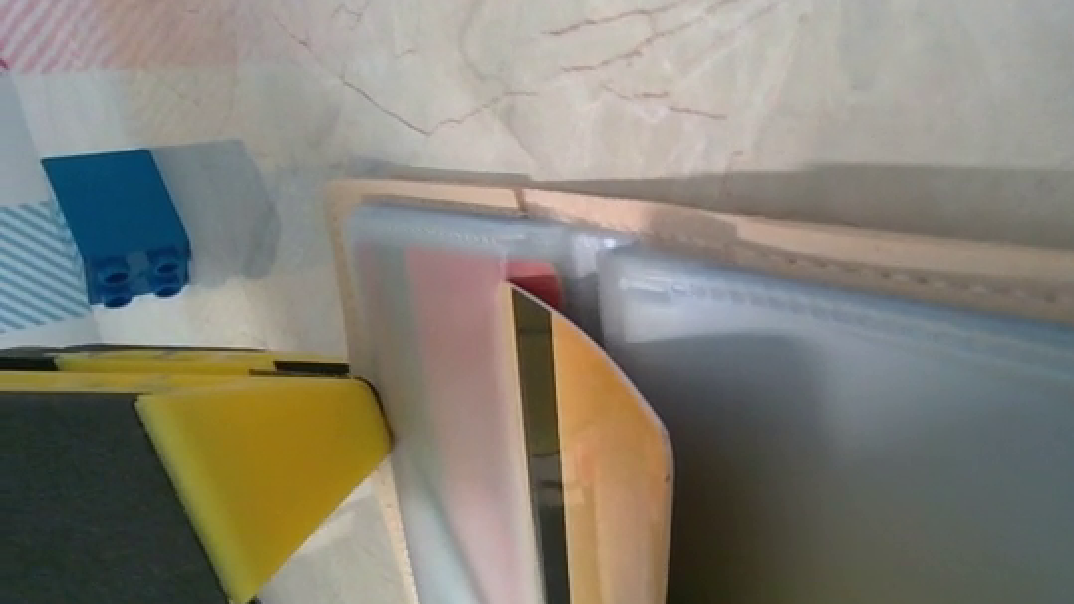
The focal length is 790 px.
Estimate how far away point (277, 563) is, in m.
0.126
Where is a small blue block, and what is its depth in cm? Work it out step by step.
Position in the image: (112, 196)
Edge pixels: (99, 154), (147, 293)
Span in the image = sqrt((147 - 99)^2 + (293 - 154)^2) = 147 px
Actual span ≈ 4.7 cm
Distance = focal length * actual span / span in the image = 790 * 4.7 / 147 = 25.3 cm
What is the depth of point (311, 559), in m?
0.270
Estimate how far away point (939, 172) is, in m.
0.062
